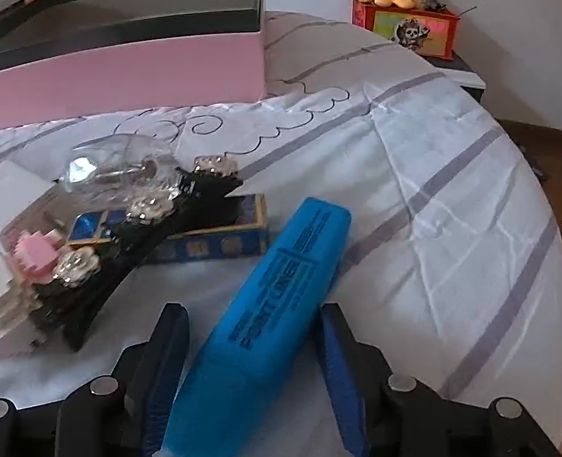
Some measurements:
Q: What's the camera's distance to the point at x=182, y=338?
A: 105 mm
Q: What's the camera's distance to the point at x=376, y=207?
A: 153 mm
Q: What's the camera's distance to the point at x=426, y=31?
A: 988 mm
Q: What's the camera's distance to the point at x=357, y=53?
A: 268 mm
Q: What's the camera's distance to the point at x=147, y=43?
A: 184 mm
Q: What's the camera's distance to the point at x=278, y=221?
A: 147 mm
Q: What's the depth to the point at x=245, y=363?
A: 94 mm
